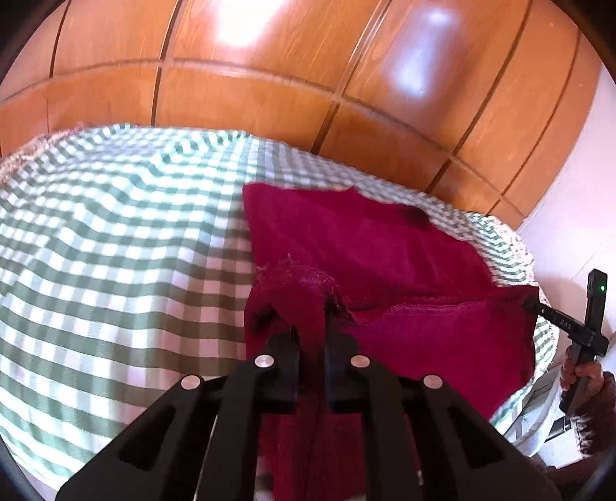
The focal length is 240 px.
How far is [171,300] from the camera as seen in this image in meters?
0.163

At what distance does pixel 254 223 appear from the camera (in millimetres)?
246

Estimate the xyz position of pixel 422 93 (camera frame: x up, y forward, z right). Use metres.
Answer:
(0.399, 0.421, 0.281)

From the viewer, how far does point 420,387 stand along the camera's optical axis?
0.064m

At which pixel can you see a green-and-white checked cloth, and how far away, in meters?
(116, 239), 0.182 meters

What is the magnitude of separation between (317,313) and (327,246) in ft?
0.513

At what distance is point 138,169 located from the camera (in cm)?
22.6

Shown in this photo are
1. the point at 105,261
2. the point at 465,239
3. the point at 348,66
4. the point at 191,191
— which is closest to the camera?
the point at 105,261

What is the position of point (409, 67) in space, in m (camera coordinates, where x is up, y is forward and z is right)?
(0.435, 0.371, 0.234)

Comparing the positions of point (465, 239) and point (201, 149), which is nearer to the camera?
point (201, 149)

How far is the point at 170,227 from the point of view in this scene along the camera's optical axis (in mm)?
217

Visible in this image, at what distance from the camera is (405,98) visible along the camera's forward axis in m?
0.433

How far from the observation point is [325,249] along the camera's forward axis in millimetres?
254

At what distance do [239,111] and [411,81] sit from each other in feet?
1.321

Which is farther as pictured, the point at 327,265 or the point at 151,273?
the point at 327,265

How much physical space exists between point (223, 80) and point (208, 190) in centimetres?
30.2

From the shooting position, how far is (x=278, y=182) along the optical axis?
0.331 m

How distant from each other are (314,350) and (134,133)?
1.642 ft
